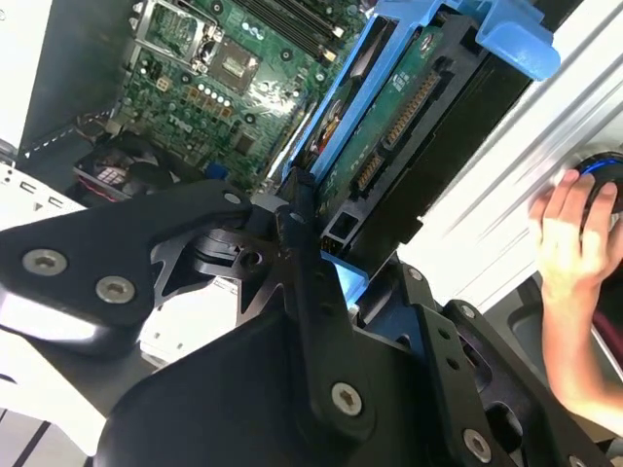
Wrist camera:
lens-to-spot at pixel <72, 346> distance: 63 mm.
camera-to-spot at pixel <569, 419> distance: 88 mm.
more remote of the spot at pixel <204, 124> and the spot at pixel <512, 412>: The spot at pixel <204, 124>.
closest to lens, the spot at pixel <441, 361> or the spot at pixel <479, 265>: The spot at pixel <441, 361>.
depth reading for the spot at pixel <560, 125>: 408 mm.
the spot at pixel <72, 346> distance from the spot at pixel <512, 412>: 96 mm.
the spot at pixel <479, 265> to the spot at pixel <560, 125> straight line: 192 mm.
